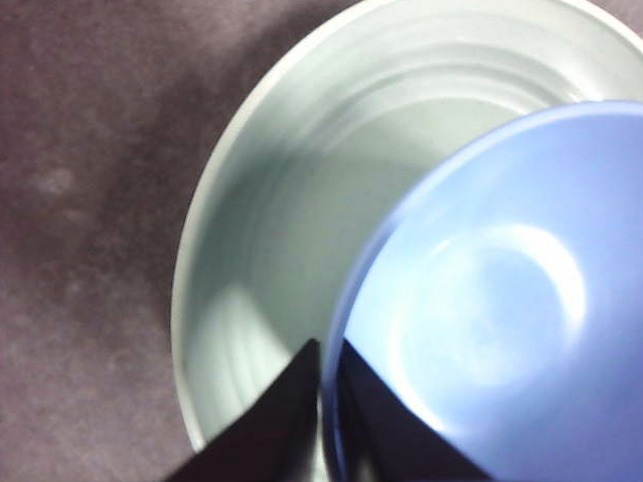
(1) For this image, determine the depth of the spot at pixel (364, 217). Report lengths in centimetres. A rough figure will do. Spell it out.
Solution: sixteen centimetres
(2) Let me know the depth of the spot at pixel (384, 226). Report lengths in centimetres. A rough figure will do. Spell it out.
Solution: thirteen centimetres
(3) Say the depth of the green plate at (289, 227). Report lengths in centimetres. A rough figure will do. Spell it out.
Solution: fifteen centimetres
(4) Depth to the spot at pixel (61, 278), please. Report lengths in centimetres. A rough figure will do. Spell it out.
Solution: fourteen centimetres
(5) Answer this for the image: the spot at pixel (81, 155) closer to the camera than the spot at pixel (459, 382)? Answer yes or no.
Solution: yes
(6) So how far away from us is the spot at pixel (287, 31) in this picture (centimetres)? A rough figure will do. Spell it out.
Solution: fifteen centimetres
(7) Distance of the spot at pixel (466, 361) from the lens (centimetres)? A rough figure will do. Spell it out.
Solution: sixteen centimetres
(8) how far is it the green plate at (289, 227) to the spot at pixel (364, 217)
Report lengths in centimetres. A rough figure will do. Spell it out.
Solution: three centimetres
